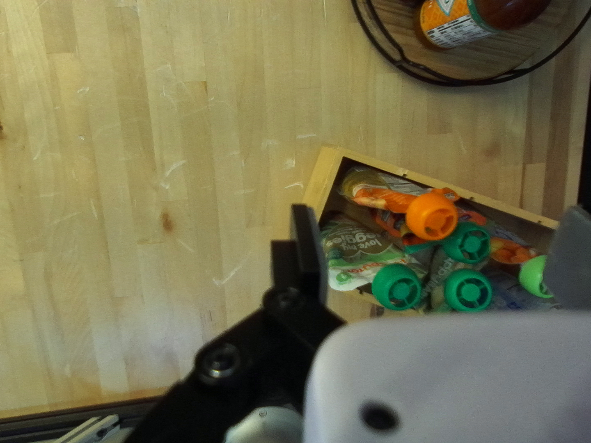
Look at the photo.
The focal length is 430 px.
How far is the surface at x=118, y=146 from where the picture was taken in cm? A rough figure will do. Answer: 40 cm
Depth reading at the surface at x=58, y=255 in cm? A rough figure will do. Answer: 41 cm
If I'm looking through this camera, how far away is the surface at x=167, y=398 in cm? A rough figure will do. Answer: 10 cm
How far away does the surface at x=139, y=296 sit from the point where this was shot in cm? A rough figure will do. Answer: 44 cm
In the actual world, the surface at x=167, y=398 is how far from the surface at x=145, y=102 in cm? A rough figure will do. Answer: 36 cm
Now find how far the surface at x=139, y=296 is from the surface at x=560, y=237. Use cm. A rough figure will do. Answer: 39 cm
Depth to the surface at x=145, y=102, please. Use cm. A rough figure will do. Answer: 40 cm
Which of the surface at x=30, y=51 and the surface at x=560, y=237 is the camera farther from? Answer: the surface at x=30, y=51
